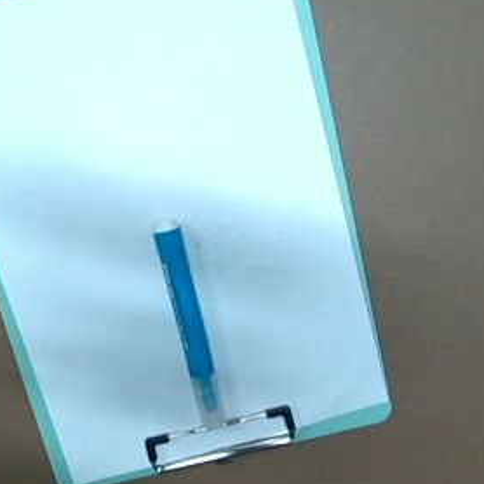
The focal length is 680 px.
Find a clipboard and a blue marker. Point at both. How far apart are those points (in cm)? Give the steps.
Clipboard: pixel (131, 87), depth ≈ 38.6 cm
Blue marker: pixel (166, 230), depth ≈ 39.2 cm
Gap across the image ≈ 8.4 cm
Depth gap = 39.2 − 38.6 = 0.6 cm
Straight-line distance = √(gap across the image² + depth gap²) = √(8.4² + 0.6²) = 8.4 cm
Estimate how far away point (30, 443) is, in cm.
43.9
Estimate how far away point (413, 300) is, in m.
0.41
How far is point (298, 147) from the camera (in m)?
0.39
